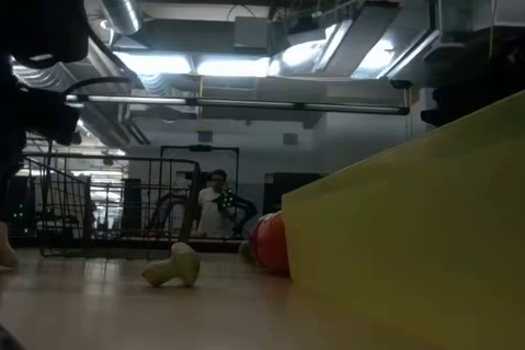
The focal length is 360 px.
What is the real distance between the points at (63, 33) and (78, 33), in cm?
2.3
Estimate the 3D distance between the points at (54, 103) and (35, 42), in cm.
5.5
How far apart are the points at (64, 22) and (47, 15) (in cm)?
1.6
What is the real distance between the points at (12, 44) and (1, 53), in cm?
2.9
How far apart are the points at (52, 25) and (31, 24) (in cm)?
1.8
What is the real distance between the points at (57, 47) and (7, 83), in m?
0.059
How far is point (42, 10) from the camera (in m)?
0.284
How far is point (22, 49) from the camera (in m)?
0.311
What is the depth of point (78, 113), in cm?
35.1
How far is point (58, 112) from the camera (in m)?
0.339
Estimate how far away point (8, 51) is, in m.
0.334
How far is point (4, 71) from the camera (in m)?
0.320
